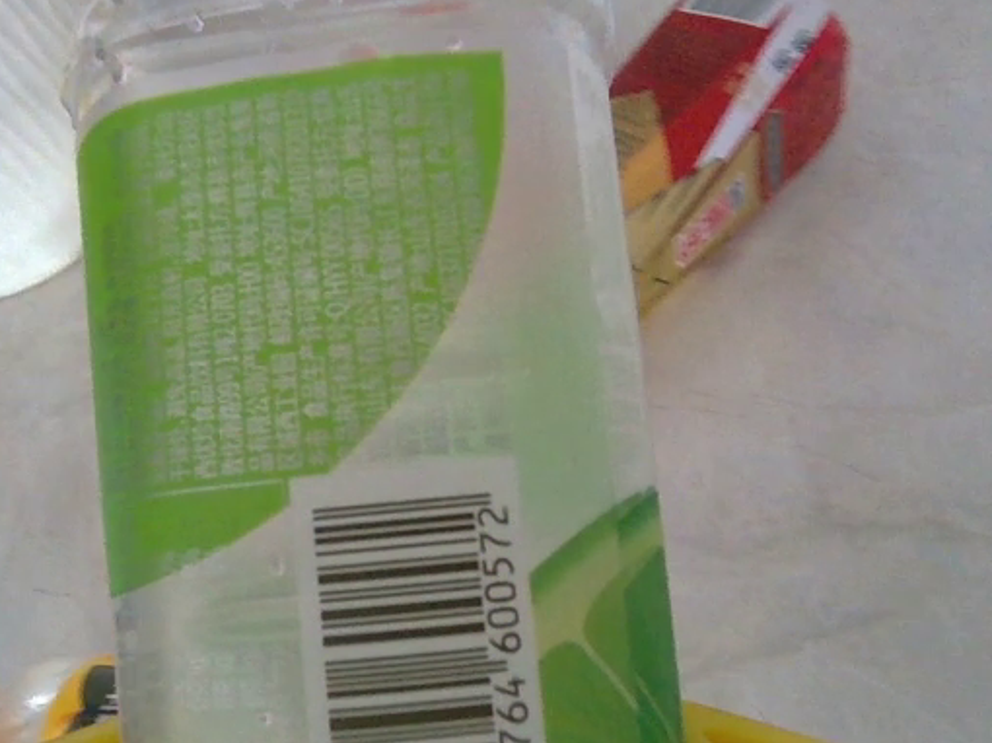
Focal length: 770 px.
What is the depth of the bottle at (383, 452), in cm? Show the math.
Actual size ≈ 4.4 cm
Endpoints: (102, 476), (647, 431)
Size in pixels = sqrt((647 - 102)^2 + (476 - 431)^2) = 547 px
Distance from the camera = focal length * actual size / size in pixels = 770 * 4.4 / 547 = 6.2 cm
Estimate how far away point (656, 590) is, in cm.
6.1
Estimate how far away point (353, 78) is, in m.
0.061
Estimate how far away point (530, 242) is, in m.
0.060
